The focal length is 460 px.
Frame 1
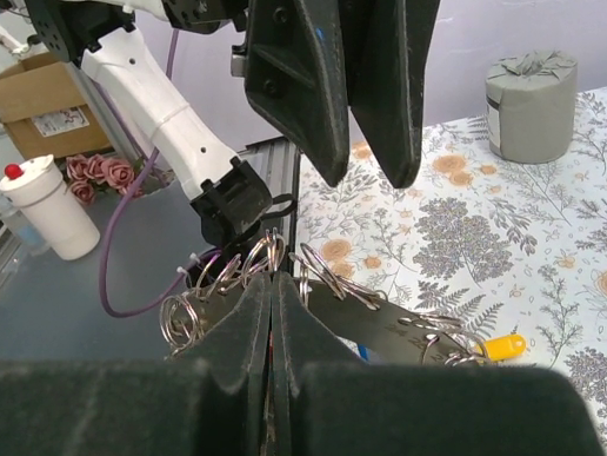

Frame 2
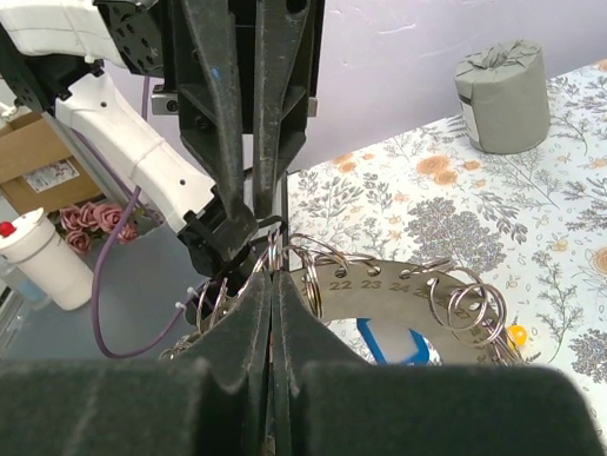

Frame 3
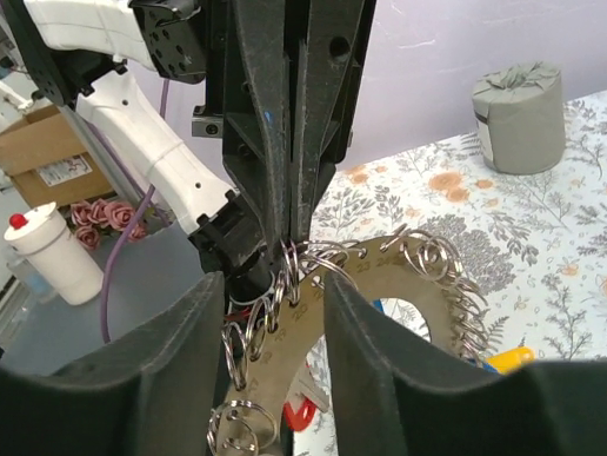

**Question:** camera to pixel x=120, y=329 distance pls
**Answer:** ~67.4 centimeters

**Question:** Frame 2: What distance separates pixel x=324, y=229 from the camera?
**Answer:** ~66.0 centimeters

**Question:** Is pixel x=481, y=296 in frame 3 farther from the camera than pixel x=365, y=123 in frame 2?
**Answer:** no

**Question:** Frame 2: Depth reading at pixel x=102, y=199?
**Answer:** ~97.2 centimeters

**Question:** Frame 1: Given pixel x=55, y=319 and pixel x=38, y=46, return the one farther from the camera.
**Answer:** pixel x=38, y=46

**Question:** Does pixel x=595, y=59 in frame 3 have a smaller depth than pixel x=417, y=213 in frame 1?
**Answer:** no

